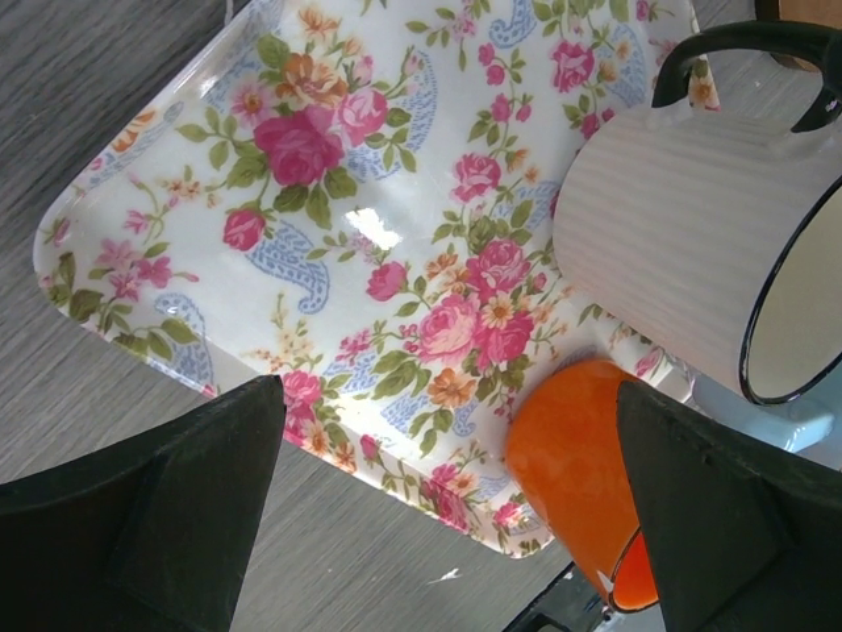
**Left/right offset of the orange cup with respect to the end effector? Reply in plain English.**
Something like 49 mm to the right.

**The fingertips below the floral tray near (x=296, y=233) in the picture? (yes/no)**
Yes.

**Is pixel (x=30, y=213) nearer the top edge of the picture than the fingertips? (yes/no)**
Yes.

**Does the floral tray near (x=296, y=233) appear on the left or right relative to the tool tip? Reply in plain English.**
Going by the photo, left.

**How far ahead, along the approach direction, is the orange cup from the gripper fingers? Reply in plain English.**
Roughly 30 mm.

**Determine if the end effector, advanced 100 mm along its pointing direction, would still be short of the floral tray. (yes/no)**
no

